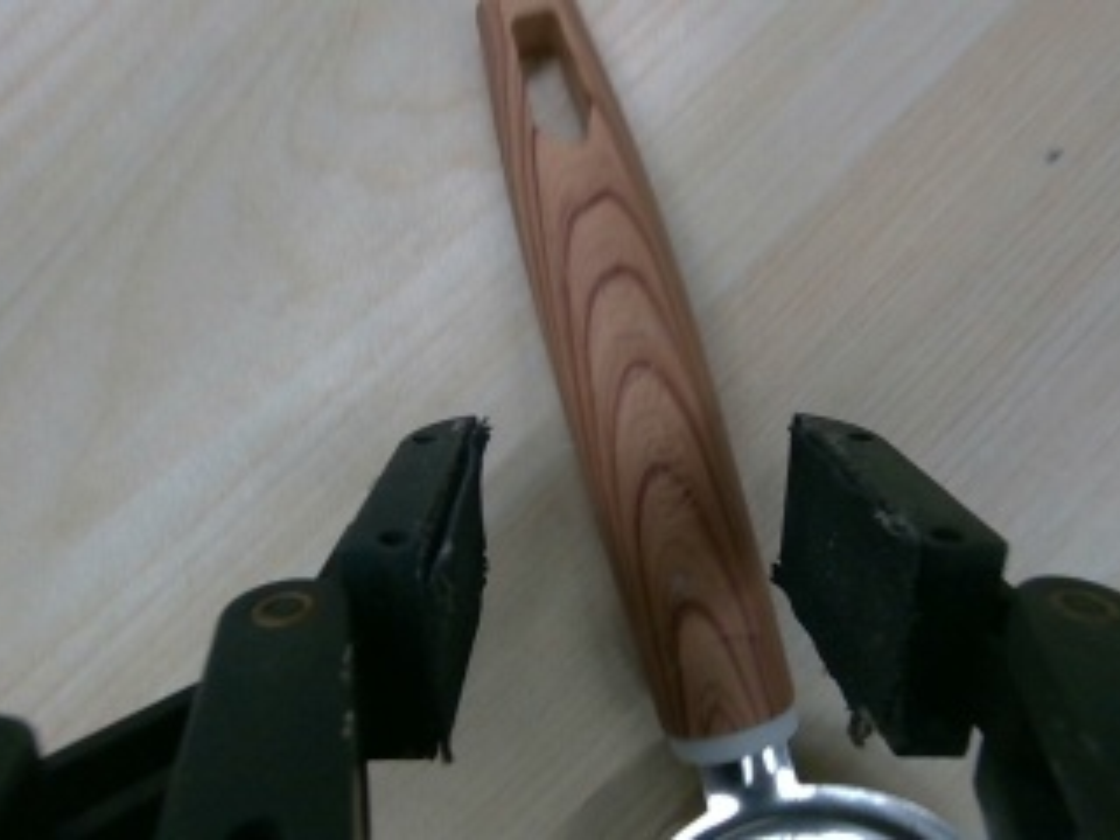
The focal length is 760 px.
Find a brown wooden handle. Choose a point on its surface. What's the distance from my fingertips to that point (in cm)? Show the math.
Where the fingertips would meet: at (639, 470), depth ≈ 11.4 cm
Brown wooden handle: at (596, 250), depth ≈ 11.8 cm
Forward = object depth - fingertip depth = 11.8 - 11.4 = 0.4 cm
Right of the fingertips ≈ -0.6 cm
Down from the fingertips ≈ -3.4 cm
Straight-line distance = √(forward² + right² + down²) = √(0.4² + (-0.6)² + (-3.4)²) = 3.5 cm
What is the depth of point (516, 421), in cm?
13.1
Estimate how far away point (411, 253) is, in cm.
13.0
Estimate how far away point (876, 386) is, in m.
0.131
